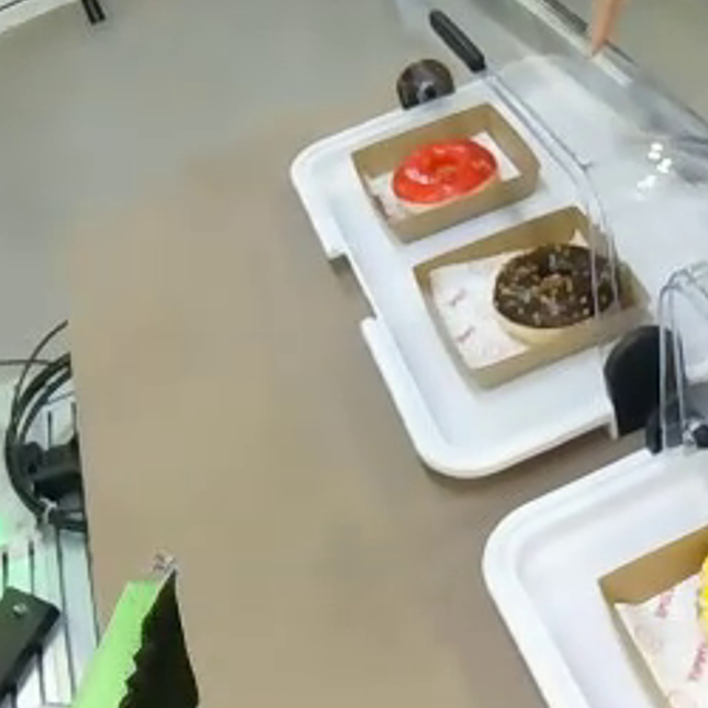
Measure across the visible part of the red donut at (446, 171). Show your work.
True span ≈ 8.7 cm
Edge pixels: (395, 187), (492, 154)
Apparent span = √((492 - 395)² + (187 - 154)²) = 102 px
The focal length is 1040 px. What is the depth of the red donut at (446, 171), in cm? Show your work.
Depth = focal length × true span / apparent span = 1040 × 8.7 / 102 = 88.7 cm
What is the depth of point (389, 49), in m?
2.841
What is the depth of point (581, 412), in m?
0.659
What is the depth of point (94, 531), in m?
0.720
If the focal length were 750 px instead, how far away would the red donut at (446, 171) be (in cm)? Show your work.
Depth = focal length × true span / apparent span = 750 × 8.7 / 102 = 64.0 cm
